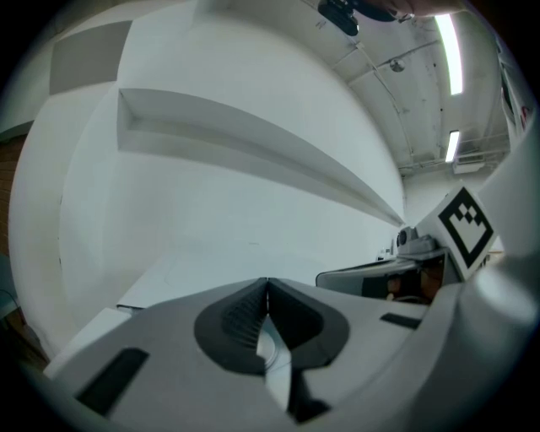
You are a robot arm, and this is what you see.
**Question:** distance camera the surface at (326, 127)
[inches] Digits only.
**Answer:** 22.6

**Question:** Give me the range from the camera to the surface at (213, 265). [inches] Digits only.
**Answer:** 16.5

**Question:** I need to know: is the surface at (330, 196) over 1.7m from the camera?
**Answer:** No

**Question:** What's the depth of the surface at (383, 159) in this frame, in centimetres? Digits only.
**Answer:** 120.1

